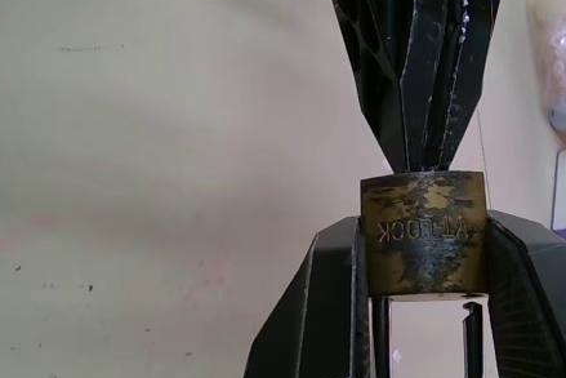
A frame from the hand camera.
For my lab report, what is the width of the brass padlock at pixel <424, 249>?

2.1 centimetres

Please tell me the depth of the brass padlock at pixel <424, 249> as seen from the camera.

8.9 centimetres

